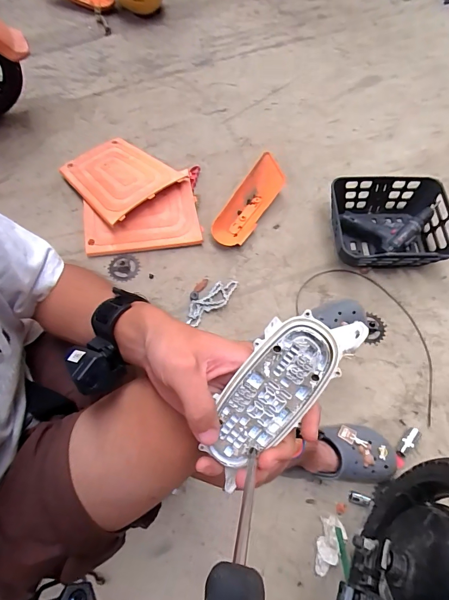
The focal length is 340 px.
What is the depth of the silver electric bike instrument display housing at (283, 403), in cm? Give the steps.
Endpoints: (362, 322), (224, 491)
True span ≈ 15.0 cm
Apparent span = √((362 - 224)² + (491 - 322)²) = 218 px
Distance = focal length × true span / apparent span = 340 × 15.0 / 218 = 23.4 cm
